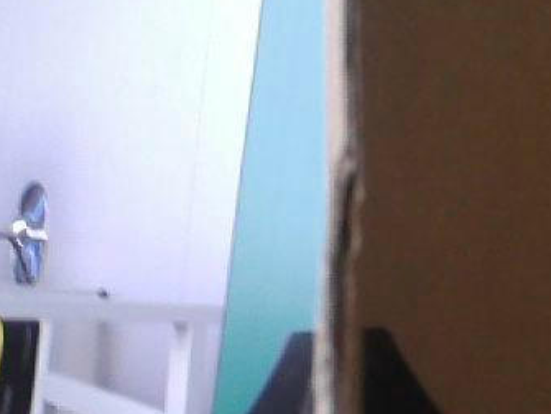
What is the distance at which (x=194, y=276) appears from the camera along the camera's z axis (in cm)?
193.4

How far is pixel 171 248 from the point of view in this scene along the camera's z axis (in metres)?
2.040

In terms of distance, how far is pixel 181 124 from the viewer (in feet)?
6.821

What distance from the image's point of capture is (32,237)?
9.222ft

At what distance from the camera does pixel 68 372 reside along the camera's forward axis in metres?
2.489

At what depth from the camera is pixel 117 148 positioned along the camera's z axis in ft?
7.794

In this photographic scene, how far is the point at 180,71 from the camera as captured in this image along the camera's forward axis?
6.932ft

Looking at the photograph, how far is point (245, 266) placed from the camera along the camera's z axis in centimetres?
53.8

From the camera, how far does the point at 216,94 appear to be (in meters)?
1.950
